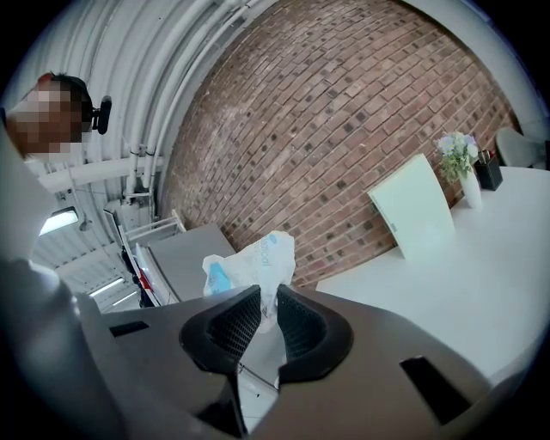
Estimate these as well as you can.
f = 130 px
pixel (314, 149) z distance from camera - 0.557 m
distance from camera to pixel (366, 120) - 0.412 m
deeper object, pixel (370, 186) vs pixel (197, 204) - pixel (197, 204)
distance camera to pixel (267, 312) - 0.102 m
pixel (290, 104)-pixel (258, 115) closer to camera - pixel (290, 104)
